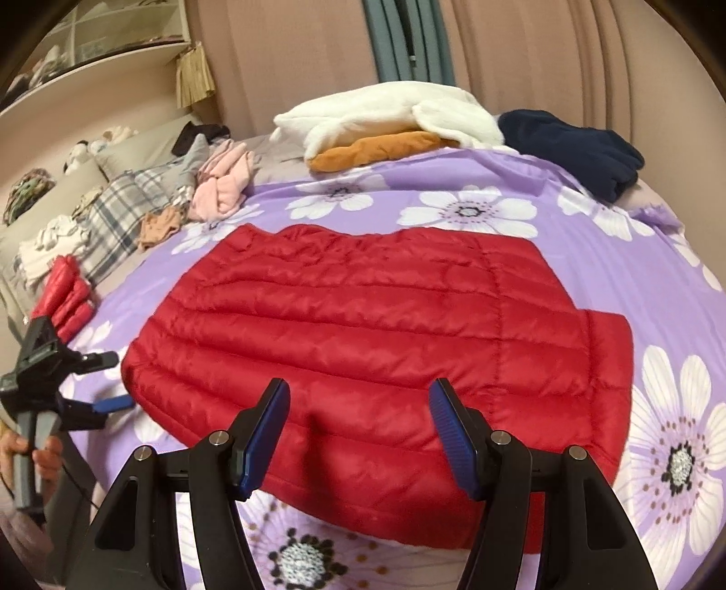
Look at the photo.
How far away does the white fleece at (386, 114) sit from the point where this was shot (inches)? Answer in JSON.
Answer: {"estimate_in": 19.9}
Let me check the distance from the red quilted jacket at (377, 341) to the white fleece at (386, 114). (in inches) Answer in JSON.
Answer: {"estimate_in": 22.4}
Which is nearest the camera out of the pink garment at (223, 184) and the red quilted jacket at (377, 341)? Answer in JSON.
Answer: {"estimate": "red quilted jacket"}
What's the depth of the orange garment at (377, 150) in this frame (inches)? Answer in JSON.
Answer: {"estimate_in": 20.6}
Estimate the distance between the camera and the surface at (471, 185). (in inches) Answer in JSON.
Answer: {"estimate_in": 19.1}
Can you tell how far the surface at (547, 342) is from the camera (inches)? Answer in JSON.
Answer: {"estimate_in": 5.8}
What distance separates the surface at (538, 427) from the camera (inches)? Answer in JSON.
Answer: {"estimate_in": 4.5}
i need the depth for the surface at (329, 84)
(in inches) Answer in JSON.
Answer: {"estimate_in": 41.1}
